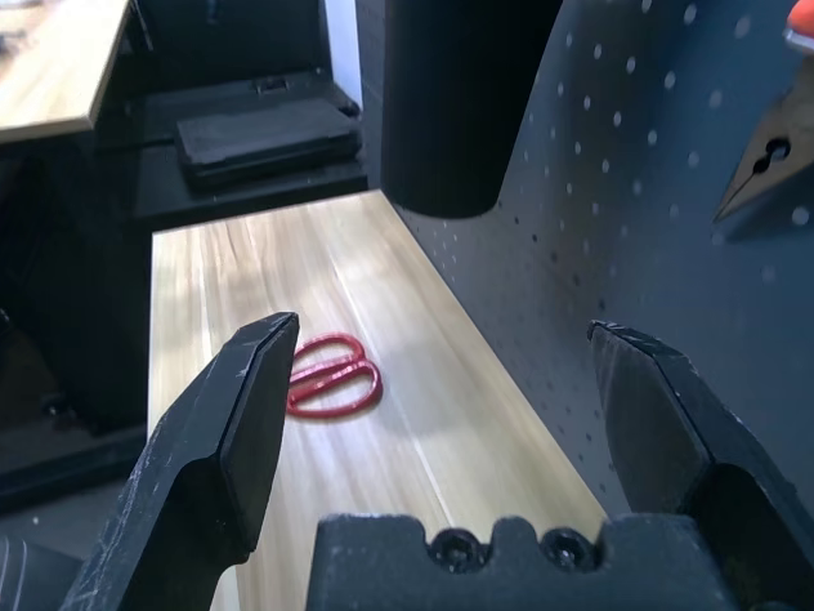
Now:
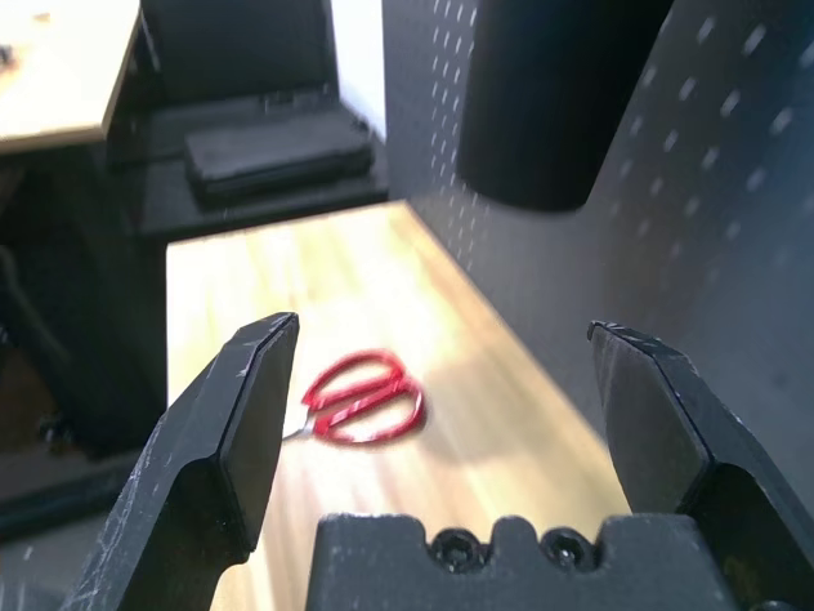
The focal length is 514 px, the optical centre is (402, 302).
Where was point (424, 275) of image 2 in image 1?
[392, 261]
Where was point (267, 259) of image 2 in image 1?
[246, 246]
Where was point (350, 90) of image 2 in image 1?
[342, 75]
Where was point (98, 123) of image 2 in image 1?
[85, 114]
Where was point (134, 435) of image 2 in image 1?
[133, 411]
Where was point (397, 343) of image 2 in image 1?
[360, 324]
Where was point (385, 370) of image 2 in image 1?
[348, 351]
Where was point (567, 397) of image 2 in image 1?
[512, 376]
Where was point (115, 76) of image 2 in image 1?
[104, 67]
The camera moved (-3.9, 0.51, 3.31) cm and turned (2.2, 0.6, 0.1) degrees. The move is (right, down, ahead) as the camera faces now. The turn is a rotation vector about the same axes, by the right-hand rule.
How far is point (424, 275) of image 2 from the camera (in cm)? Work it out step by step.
Match in image 1: (392, 261)
Lens distortion: small
Corrected for the turn = (392, 261) rotated by (-2.2, -0.6, -0.1) degrees = (387, 281)
Shift in x = 387 − 424 = -37 px
Pixels from centre = 387 − 402 = -15 px
Depth = (focal length × move right − pixels from centre × move ahead) / shift = (514 × (-3.9) − (-15) × 3.31) / (-37) = (-2004.6 − (-49.65)) / (-37) = -1954.95 / (-37) = 52.8 cm
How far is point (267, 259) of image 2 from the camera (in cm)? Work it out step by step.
Match in image 1: (246, 246)
Lens distortion: small
Corrected for the turn = (246, 246) rotated by (-2.2, -0.6, -0.1) degrees = (241, 266)
Shift in x = 241 − 267 = -26 px
Pixels from centre = 241 − 402 = -161 px
Depth = (focal length × move right − pixels from centre × move ahead) / shift = (514 × (-3.9) − (-161) × 3.31) / (-26) = (-2004.6 − (-532.91)) / (-26) = -1471.69 / (-26) = 56.6 cm
